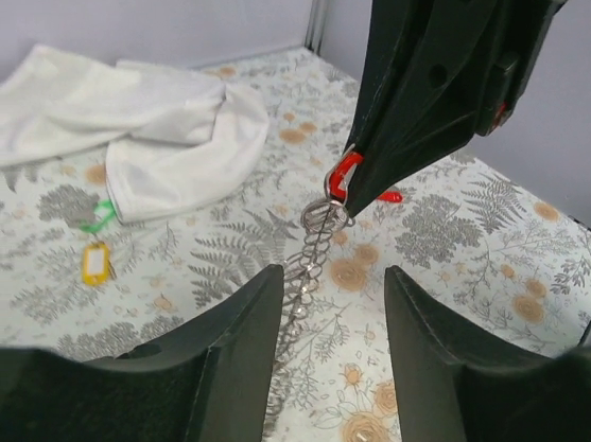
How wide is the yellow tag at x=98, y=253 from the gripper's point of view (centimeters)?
The width of the yellow tag at x=98, y=253 is 2.4 centimeters.

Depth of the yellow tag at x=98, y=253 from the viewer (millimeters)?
In camera coordinates, the yellow tag at x=98, y=253 has a depth of 406 millimeters.

